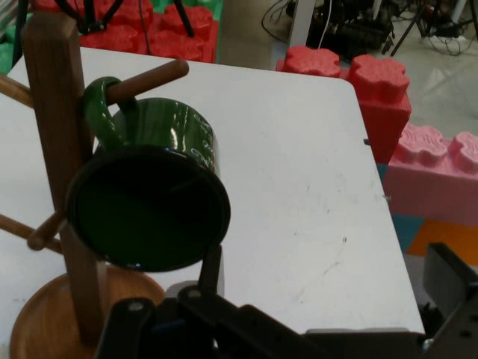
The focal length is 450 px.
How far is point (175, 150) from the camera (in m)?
0.24
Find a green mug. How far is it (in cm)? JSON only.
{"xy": [148, 207], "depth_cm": 30.7}
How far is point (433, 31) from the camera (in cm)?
243.5
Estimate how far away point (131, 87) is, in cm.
23.9
